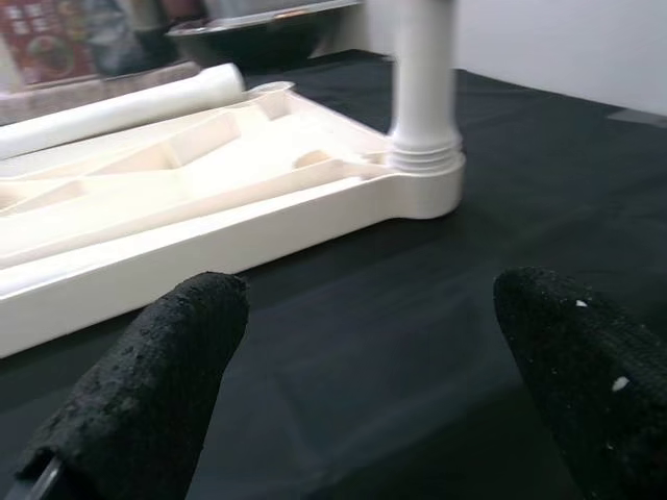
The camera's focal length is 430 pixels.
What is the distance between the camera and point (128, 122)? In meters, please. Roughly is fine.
0.43m
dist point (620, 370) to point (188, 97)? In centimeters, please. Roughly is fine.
46cm
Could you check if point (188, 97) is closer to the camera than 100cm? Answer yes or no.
Yes
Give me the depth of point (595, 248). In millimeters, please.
250mm
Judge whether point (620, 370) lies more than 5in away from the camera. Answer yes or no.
No
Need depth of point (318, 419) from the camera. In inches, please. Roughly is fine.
7in
